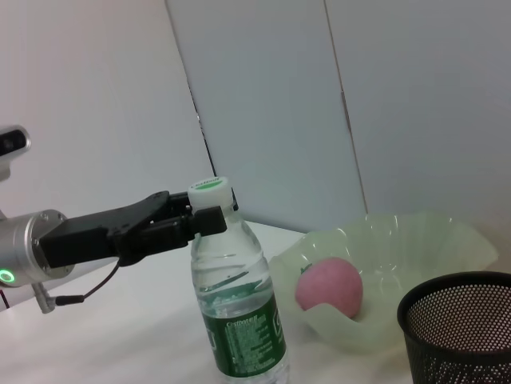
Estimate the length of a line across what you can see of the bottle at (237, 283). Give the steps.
Physical span ≈ 5.8 cm
Endpoints: (196, 292), (269, 276)
Apparent span = √((269 − 196)² + (292 − 276)²) = 75 px
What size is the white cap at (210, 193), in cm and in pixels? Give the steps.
Physical span ≈ 3.2 cm
Endpoints: (189, 198), (231, 190)
Apparent span = √((231 − 189)² + (198 − 190)²) = 43 px
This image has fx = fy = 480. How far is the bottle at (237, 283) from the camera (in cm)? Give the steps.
Depth = focal length × physical span ÷ apparent span = 480 × 5.8 ÷ 75 = 37.1 cm
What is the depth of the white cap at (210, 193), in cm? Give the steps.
Depth = focal length × physical span ÷ apparent span = 480 × 3.2 ÷ 43 = 35.7 cm
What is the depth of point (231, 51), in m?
0.727
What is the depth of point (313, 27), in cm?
57.0
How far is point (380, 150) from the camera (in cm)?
55.2
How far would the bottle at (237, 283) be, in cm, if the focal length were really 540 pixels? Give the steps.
Depth = focal length × physical span ÷ apparent span = 540 × 5.8 ÷ 75 = 41.8 cm
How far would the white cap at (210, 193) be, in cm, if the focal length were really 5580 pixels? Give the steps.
Depth = focal length × physical span ÷ apparent span = 5580 × 3.2 ÷ 43 = 415.3 cm
